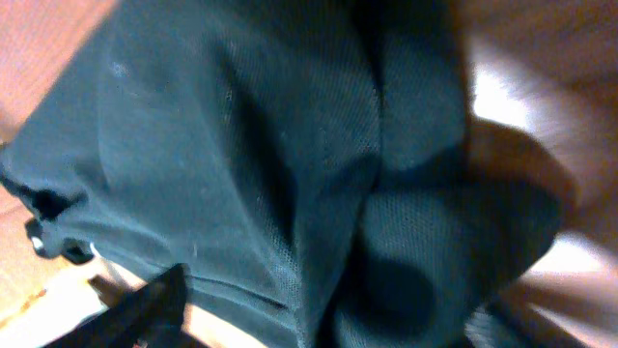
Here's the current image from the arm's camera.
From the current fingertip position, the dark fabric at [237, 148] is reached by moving 2.1cm left, 3.8cm up and 2.0cm forward.
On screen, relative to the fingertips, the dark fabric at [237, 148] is higher.
